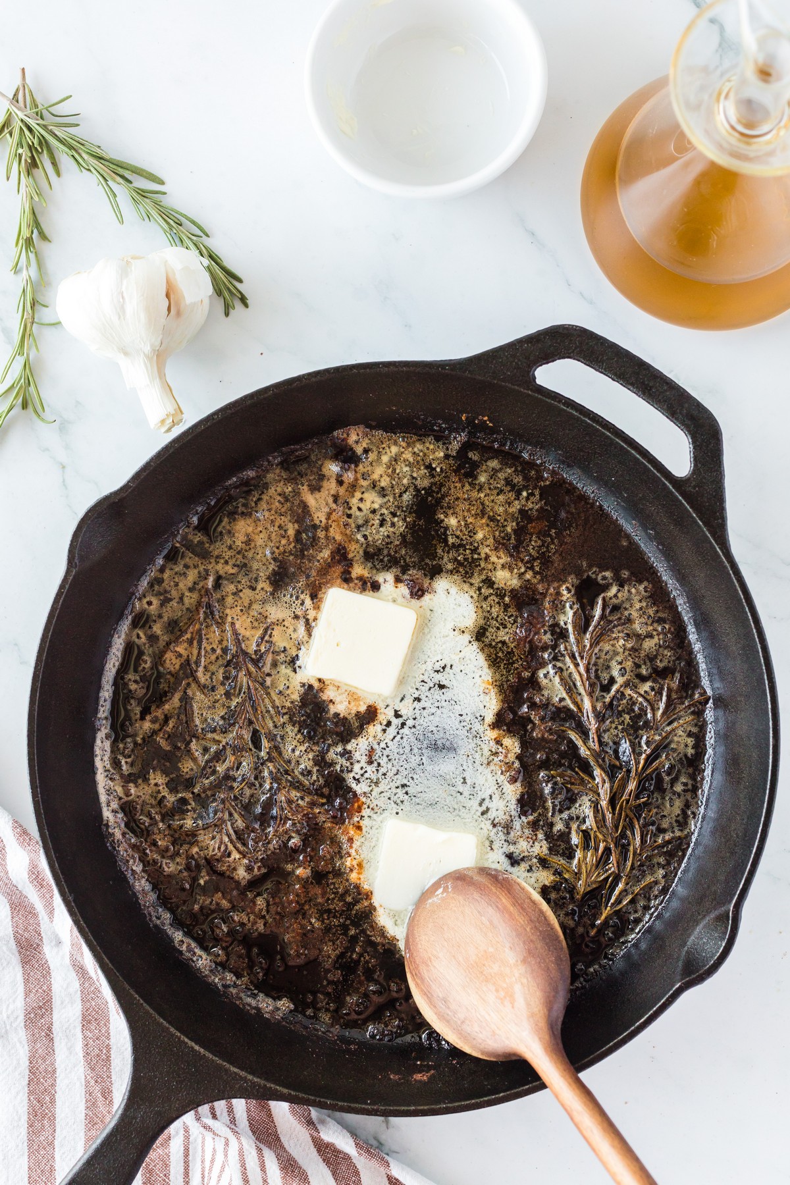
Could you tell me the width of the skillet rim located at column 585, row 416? 27.5 centimeters
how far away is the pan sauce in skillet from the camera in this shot 44.5 centimeters
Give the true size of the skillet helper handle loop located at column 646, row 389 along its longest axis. 8.6 centimeters
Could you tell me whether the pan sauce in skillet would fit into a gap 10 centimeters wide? No
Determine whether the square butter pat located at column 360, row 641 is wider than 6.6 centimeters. No
